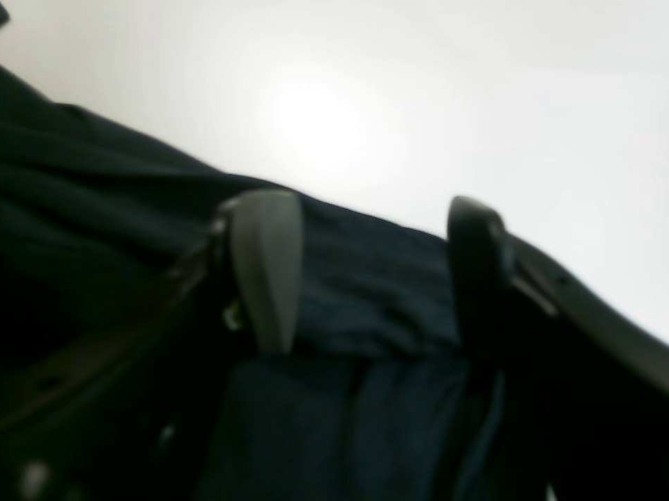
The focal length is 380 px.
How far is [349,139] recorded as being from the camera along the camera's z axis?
0.23m

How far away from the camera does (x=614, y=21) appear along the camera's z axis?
25.0 cm

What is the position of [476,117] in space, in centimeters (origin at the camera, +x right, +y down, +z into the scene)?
(8.7, -8.2, 22.7)

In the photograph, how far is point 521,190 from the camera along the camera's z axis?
0.689 feet

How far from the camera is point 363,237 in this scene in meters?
0.20

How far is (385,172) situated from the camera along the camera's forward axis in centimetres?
21.7

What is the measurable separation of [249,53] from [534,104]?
183 mm

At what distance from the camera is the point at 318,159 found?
22.2 centimetres

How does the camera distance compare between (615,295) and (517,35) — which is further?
(517,35)

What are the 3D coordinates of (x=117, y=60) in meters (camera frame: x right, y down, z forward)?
(-0.133, -0.118, 0.250)

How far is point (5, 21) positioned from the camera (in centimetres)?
26.6

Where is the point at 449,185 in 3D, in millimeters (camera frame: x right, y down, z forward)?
(66, -37, 213)

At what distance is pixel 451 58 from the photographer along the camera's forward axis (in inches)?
9.55

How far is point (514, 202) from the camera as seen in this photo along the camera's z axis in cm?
20.8

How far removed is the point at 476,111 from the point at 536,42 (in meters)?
0.07

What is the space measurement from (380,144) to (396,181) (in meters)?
0.03

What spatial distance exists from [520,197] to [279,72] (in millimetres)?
165

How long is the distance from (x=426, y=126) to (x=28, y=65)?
248 millimetres

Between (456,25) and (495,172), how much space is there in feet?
0.38
